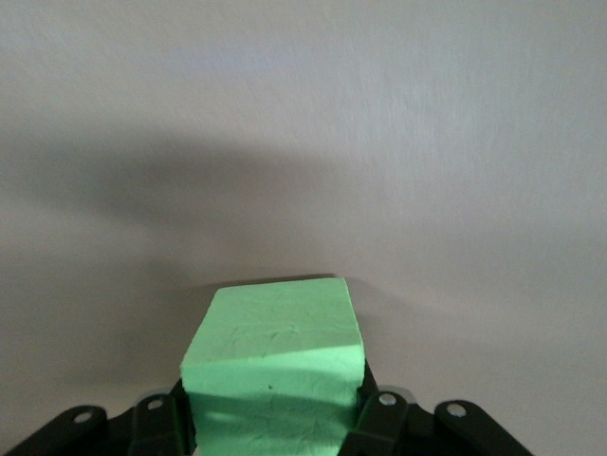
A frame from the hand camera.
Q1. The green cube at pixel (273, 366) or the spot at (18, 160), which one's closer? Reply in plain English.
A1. Of the spot at (18, 160) and the green cube at pixel (273, 366), the camera is closer to the green cube at pixel (273, 366).

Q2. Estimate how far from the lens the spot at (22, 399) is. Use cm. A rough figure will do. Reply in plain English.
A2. The spot at (22, 399) appears at a camera distance of 18 cm.

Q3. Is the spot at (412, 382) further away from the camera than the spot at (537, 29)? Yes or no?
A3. Yes

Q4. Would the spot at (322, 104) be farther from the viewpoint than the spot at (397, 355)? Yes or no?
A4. No

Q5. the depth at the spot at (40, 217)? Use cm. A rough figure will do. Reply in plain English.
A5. From where the picture was taken, the spot at (40, 217) is about 16 cm away.

